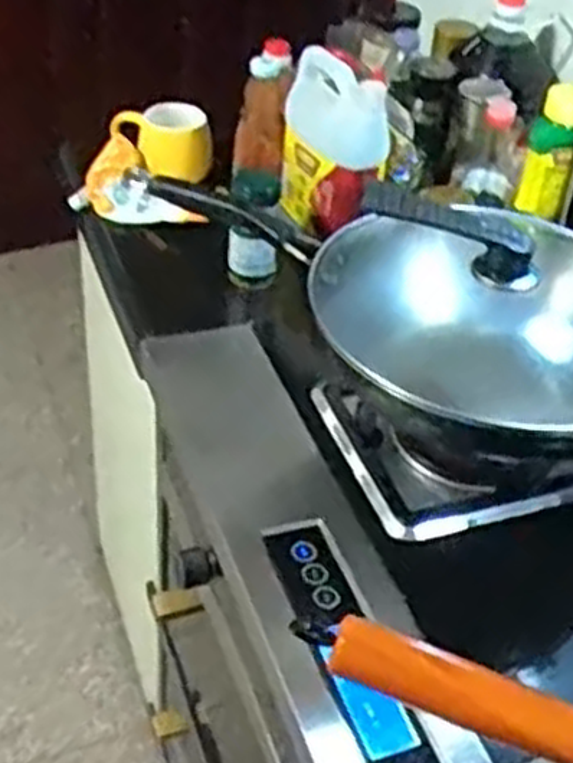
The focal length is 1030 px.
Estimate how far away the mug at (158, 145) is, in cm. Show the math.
Opposite edges: (109, 132), (211, 132)
Real size: about 12.9 cm
Size in pixels = 211 - 109 = 102 px
Distance = focal length * real size / size in pixels = 1030 * 12.9 / 102 = 130.3 cm
